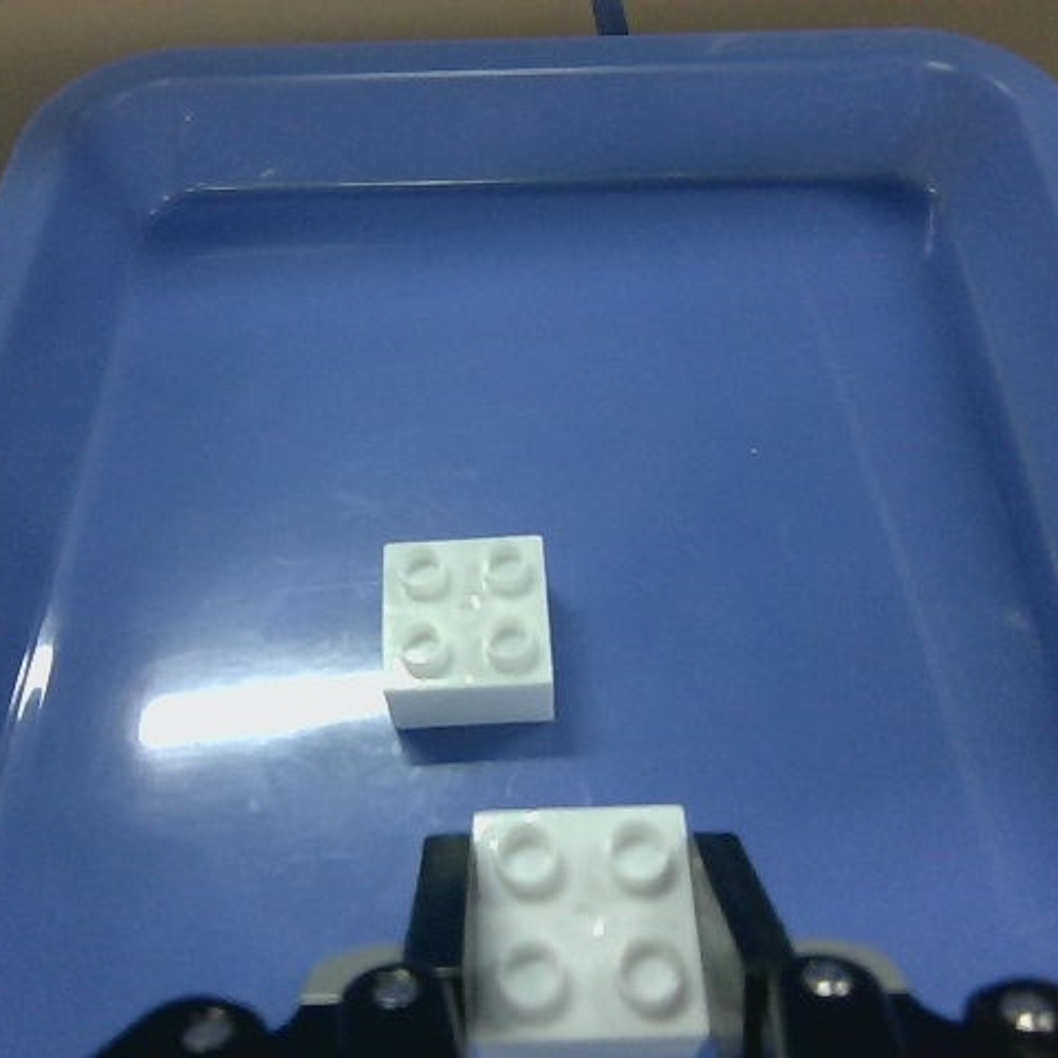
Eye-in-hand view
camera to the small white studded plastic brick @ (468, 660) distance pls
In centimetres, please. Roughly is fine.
It's 19 centimetres away.

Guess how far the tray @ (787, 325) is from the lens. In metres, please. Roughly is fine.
Close to 0.26 metres.

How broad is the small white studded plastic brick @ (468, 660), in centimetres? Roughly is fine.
Roughly 3 centimetres.

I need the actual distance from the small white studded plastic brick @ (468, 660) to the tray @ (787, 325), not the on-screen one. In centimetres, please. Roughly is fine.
approx 12 centimetres

